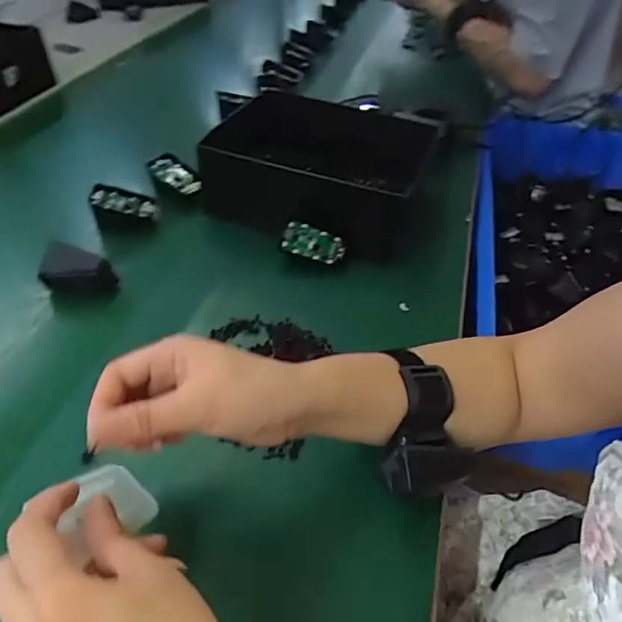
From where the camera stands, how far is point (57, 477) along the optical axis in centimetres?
43.3

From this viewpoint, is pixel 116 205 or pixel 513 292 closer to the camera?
pixel 116 205

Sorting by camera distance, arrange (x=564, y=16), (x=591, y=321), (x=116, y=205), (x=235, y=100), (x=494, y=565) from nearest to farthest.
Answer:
(x=591, y=321) < (x=494, y=565) < (x=116, y=205) < (x=564, y=16) < (x=235, y=100)

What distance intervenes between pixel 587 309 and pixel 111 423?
0.304 metres

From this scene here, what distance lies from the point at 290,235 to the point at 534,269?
41.0 cm

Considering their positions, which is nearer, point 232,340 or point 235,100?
point 232,340

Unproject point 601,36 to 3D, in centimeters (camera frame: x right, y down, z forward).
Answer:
(43.3, -41.0, 76.7)

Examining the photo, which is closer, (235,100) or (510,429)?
(510,429)

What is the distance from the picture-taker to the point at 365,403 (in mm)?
322

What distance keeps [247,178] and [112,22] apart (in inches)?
23.63

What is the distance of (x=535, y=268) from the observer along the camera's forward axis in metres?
0.751

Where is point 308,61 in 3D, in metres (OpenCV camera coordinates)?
(-0.005, -0.466, 0.962)

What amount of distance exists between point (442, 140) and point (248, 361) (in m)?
0.460

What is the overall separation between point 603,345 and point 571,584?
0.525ft

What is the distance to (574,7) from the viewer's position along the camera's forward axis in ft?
2.253

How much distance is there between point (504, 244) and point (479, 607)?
523 millimetres

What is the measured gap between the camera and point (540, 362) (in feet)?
1.175

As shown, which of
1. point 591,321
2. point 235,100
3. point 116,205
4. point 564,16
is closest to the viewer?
point 591,321

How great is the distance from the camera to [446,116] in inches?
25.95

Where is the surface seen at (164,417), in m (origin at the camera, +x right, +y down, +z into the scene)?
(-0.078, 0.056, 0.273)

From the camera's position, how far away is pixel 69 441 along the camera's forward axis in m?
0.451

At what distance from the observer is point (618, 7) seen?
29.58 inches

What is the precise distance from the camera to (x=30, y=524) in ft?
0.729
